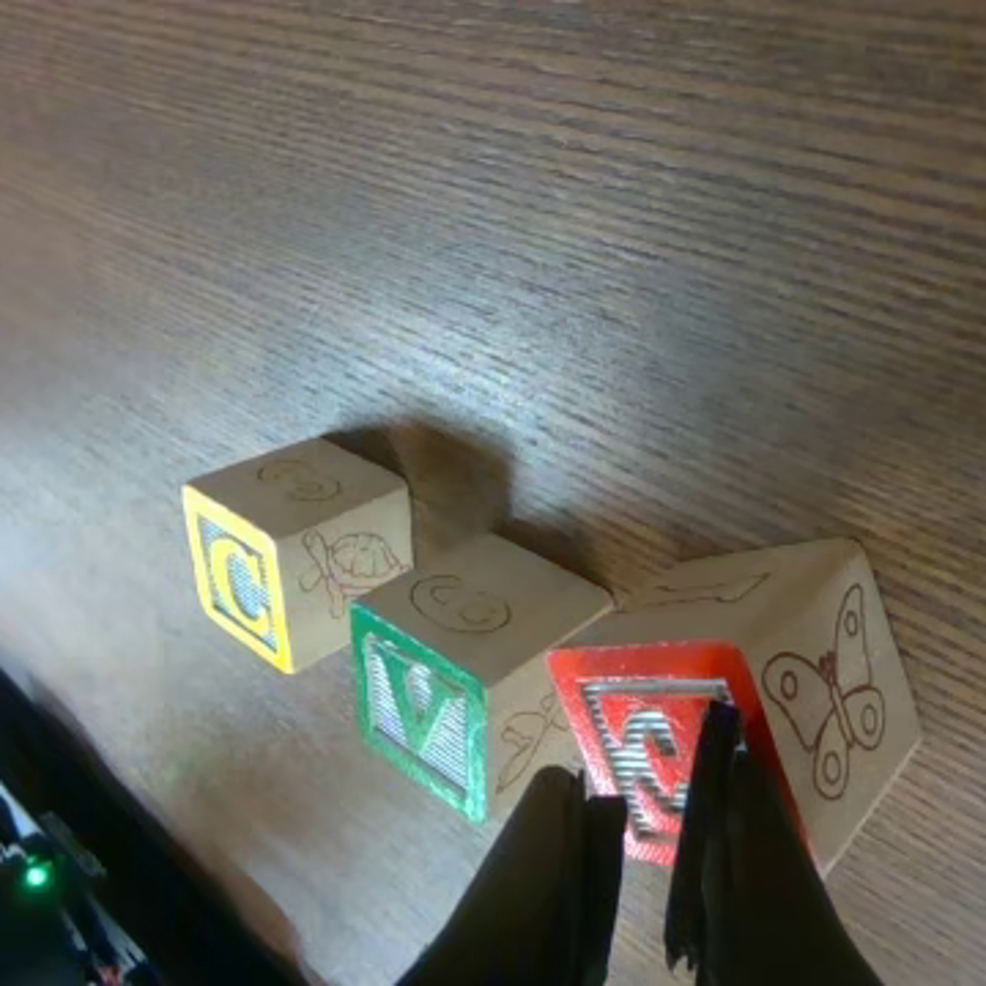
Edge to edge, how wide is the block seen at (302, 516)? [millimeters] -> 44
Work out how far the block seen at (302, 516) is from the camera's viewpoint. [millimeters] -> 155
